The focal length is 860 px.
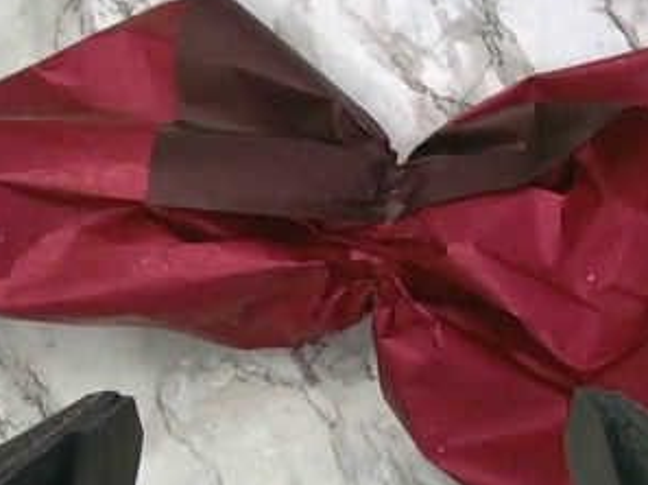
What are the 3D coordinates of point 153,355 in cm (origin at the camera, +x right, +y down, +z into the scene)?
(-6.8, 4.5, 34.6)

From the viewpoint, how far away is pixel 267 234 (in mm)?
285

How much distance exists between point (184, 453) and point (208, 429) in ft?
0.044

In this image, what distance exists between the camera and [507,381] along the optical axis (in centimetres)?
25.8

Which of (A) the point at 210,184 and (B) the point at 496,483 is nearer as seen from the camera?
(B) the point at 496,483

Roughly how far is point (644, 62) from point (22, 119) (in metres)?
0.208

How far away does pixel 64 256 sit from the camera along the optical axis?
0.292 metres

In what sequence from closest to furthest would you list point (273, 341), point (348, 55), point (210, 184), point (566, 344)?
point (566, 344), point (210, 184), point (273, 341), point (348, 55)

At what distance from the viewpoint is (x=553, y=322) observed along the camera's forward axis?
0.827ft

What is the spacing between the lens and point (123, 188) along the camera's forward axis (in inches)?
11.16

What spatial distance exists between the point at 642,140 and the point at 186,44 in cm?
16.9

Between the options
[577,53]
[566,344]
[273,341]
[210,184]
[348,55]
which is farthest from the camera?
[348,55]

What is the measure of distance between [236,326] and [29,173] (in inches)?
3.33

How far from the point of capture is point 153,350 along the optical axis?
1.136 ft

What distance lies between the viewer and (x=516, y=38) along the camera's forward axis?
34.0 centimetres

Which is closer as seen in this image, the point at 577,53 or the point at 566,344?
the point at 566,344

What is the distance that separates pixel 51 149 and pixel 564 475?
0.194 metres

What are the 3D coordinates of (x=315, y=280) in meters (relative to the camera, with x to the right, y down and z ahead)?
(-0.003, 0.013, 0.282)

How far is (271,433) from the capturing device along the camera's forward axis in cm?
32.5

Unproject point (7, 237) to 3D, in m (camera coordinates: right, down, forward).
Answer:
(-0.105, -0.001, 0.292)

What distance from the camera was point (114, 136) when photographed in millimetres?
291
